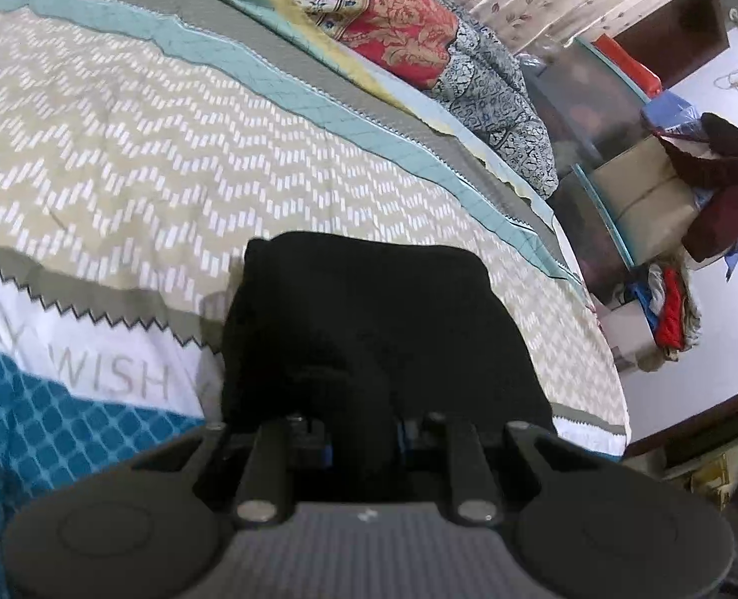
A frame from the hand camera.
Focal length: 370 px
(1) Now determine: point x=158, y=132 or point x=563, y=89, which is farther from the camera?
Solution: point x=563, y=89
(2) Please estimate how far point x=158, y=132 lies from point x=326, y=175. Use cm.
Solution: 15.5 cm
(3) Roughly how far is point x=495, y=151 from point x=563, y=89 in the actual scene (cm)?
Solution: 59.9 cm
